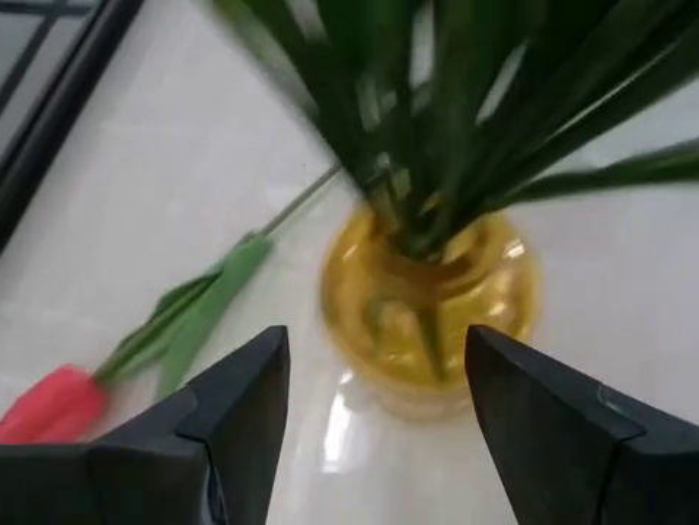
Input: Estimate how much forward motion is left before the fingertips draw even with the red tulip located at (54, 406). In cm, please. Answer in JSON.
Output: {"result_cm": 8.3}
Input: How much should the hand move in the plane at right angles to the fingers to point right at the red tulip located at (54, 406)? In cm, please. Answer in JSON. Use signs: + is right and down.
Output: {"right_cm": -13.9, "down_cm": 7.8}
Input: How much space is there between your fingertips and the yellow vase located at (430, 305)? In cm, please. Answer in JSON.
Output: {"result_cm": 1.9}
